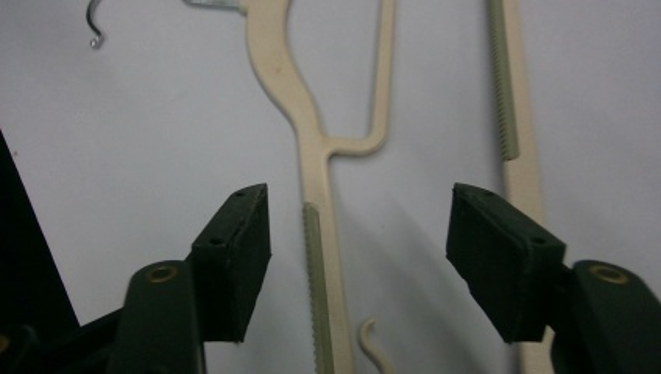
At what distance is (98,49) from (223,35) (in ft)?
0.195

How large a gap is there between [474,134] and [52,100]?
0.183m

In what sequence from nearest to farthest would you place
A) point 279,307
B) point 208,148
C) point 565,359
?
1. point 565,359
2. point 279,307
3. point 208,148

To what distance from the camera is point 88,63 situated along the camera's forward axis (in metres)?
0.157

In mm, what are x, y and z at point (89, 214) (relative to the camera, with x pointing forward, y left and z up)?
(129, 92, -11)

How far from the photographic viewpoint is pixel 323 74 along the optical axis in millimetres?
151

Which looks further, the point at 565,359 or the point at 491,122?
the point at 491,122

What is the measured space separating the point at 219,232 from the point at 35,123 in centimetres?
13.2

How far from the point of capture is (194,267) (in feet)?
0.221

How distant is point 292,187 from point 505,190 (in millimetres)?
82

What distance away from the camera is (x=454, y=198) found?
0.295ft

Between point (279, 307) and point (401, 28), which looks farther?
point (401, 28)

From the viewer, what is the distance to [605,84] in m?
0.146

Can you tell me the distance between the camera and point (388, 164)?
0.134 m

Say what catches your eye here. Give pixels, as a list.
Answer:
- cream hanger [317,194]

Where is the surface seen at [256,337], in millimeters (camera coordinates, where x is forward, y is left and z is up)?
(111, 24, -50)

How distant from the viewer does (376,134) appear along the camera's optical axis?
0.137 metres

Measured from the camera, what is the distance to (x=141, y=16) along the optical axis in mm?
167
